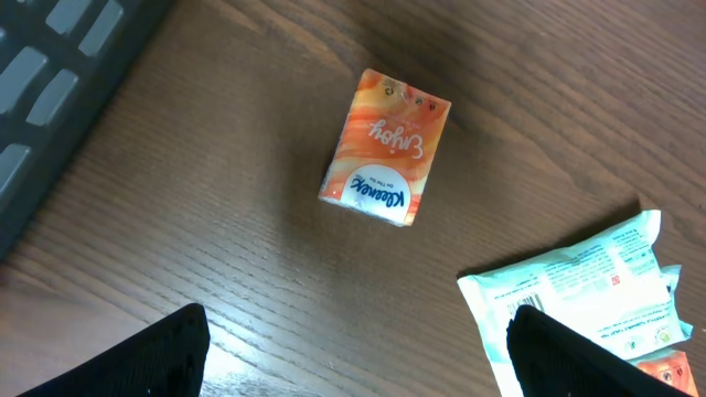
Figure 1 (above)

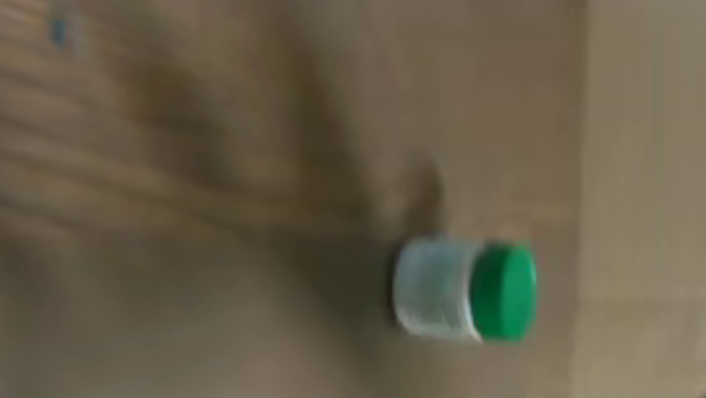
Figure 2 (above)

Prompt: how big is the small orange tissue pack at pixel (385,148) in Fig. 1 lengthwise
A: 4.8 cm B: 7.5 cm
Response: B

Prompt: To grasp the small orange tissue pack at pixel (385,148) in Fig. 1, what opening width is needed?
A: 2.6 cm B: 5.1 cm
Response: B

